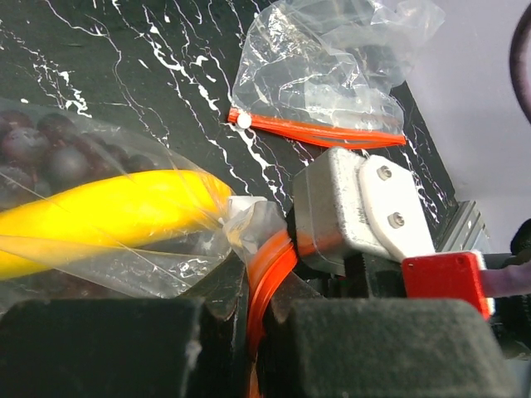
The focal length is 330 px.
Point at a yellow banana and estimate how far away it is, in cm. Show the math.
Pixel: (108, 211)
Edge pixels: (103, 180), (120, 249)
Size in the image = √((120 − 103)² + (249 − 180)²) = 71 px
Physical size ≈ 5.3 cm
Distance = focal length × physical size / size in the image = 330 × 5.3 / 71 = 24.6 cm
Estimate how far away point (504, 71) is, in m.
0.531
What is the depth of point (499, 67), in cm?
53.2
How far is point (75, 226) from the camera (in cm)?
22.0
